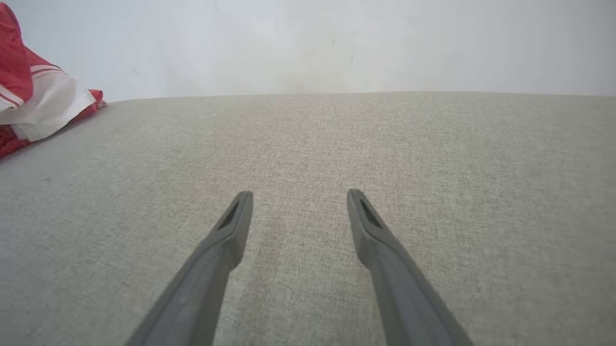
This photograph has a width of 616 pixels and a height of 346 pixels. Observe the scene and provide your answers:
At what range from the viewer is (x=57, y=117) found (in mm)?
305

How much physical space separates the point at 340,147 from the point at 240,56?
1.431 feet

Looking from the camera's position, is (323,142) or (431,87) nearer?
(323,142)

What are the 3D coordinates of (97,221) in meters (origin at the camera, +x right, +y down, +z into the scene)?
(-0.142, 0.034, 0.155)

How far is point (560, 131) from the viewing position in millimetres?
179

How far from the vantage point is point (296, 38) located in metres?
0.461

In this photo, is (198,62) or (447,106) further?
(198,62)

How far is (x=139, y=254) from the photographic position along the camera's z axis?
0.430 feet

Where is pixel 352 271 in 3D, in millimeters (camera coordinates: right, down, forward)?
(21, 47, 109)

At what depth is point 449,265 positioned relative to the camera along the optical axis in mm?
105

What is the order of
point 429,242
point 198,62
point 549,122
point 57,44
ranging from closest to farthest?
1. point 429,242
2. point 549,122
3. point 198,62
4. point 57,44

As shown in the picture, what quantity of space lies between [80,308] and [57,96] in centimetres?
36.0

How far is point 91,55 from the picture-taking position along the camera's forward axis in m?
0.635

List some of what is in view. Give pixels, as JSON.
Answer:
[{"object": "garment", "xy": [39, 105]}]

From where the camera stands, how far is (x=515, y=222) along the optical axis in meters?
0.117

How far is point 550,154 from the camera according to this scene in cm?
15.6

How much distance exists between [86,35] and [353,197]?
0.872 meters

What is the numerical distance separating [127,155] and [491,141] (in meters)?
0.313
